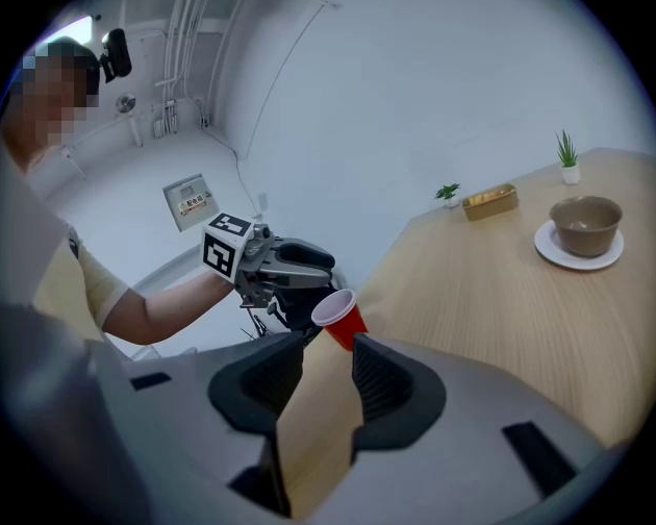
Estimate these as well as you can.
straight-line distance the surface at <330, 366> to the surface at <359, 231> - 96.0 centimeters
viewer distance to the surface at <325, 202> - 113.5 centimeters
the surface at <319, 114> depth - 76.1 centimeters
lens-to-surface at <435, 250> distance - 35.0 centimeters
the surface at <248, 267> depth (from camera) - 19.7 centimeters
camera proximity the surface at <359, 231> vs the surface at <235, 222> - The surface at <235, 222>
the surface at <330, 366> camera range - 22.5 centimeters
3D dist the surface at <319, 114> to the surface at <248, 267> - 109.5 centimeters
